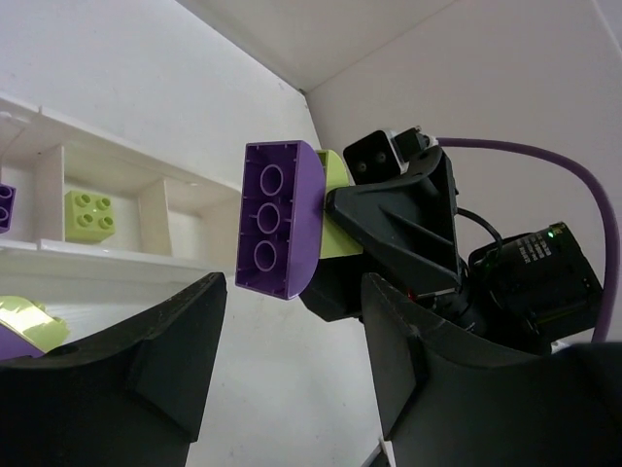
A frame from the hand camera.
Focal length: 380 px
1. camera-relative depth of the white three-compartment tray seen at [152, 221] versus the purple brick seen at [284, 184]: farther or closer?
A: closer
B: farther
B
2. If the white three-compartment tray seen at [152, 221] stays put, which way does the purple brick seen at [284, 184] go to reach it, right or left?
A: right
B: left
B
